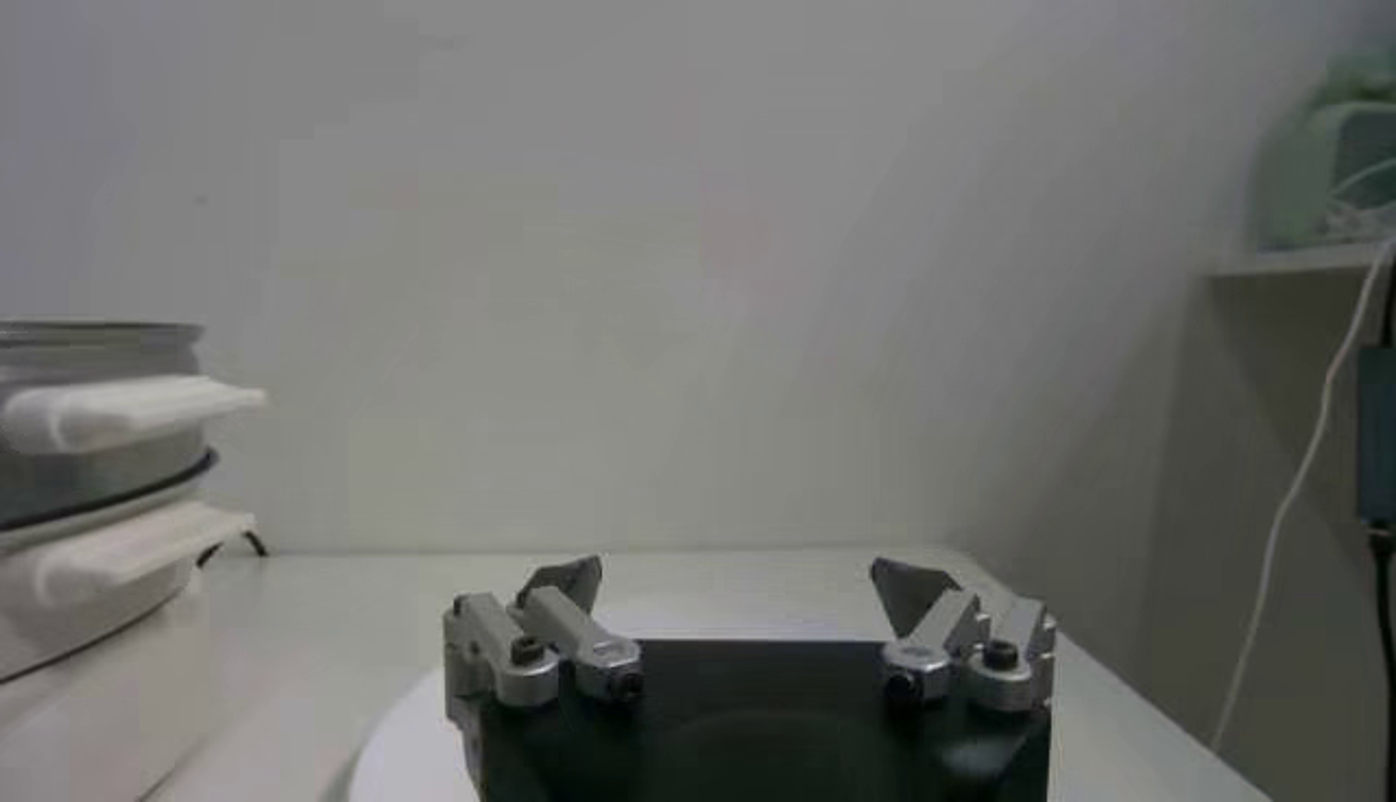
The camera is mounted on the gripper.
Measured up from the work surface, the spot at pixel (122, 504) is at 14.3 centimeters.
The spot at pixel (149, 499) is 14.2 centimeters above the work surface.
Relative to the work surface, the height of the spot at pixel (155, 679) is 5.6 centimeters.
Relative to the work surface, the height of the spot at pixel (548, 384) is 15.9 centimeters.
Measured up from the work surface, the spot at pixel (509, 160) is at 35.7 centimeters.
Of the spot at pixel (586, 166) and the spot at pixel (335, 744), the spot at pixel (335, 744) is lower.
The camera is 22.1 centimeters above the work surface.
